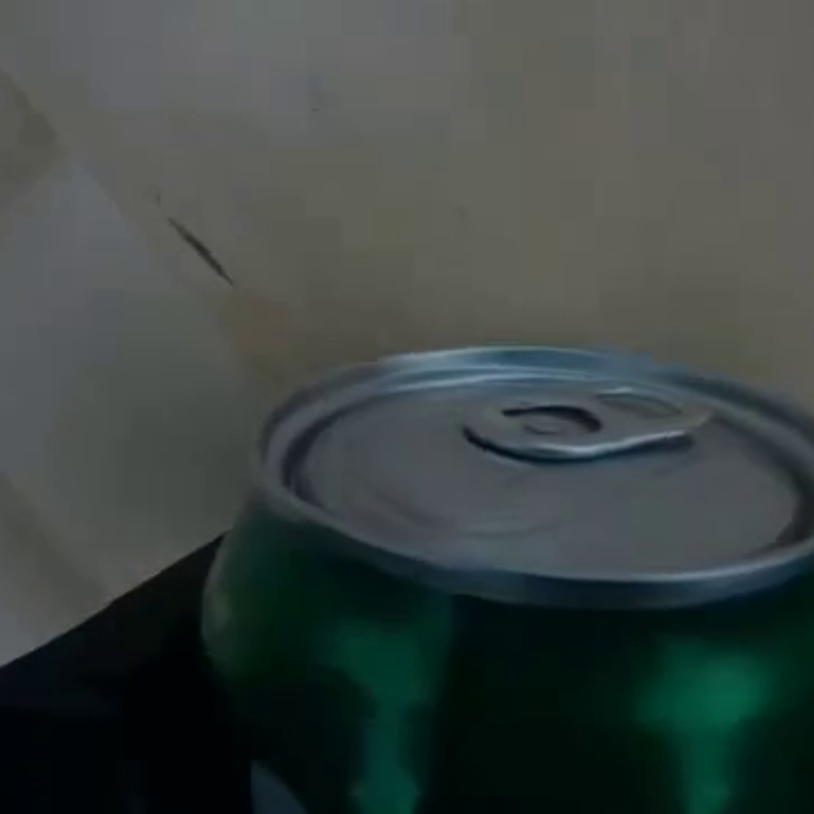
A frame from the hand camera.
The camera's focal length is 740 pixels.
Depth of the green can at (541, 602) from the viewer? It's 6.2 centimetres away.
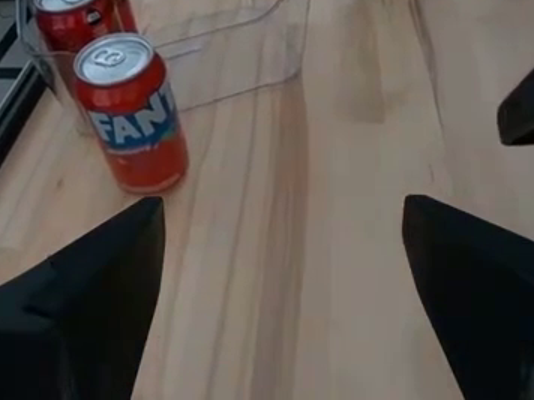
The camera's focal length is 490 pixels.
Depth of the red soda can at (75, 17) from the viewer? It's 37.9 centimetres away.
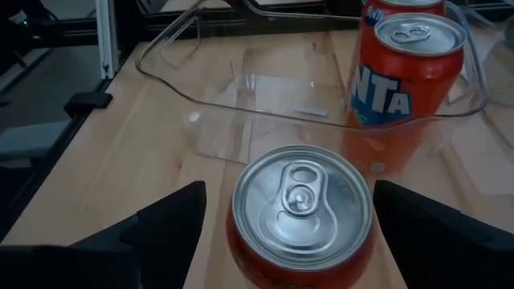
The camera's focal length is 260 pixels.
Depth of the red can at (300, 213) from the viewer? It's 9.9 centimetres away.
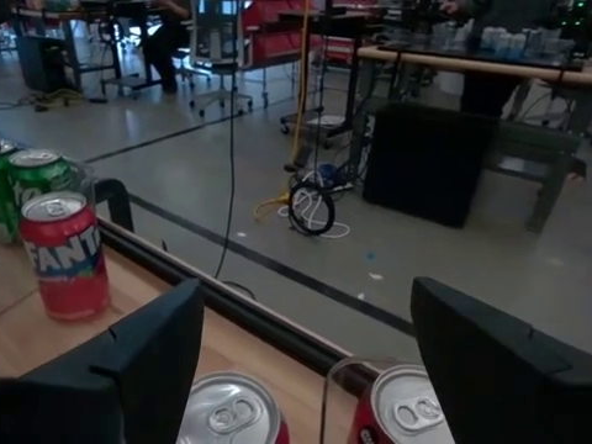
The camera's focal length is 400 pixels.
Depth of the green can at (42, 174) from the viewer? It's 44.7 centimetres away.
